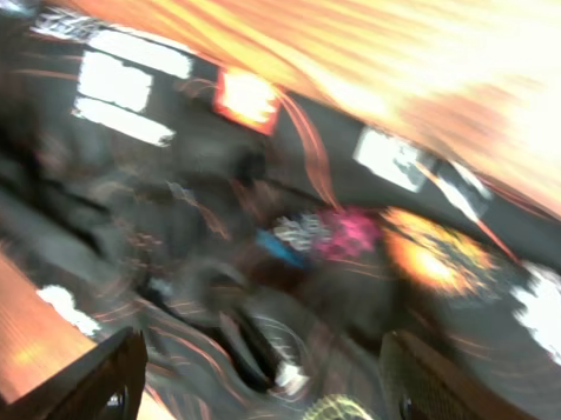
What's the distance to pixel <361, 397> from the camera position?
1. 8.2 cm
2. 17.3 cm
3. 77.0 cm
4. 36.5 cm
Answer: 2. 17.3 cm
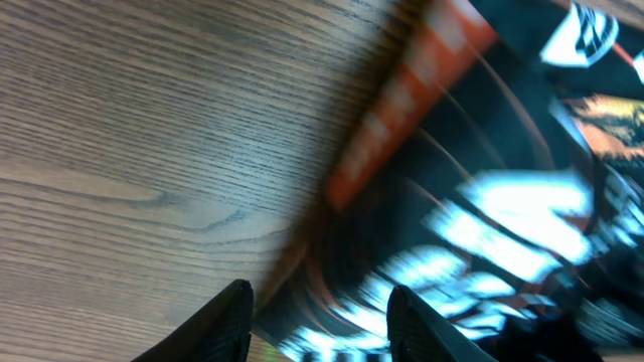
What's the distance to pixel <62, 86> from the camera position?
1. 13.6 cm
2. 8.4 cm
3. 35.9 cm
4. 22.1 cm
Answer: 1. 13.6 cm
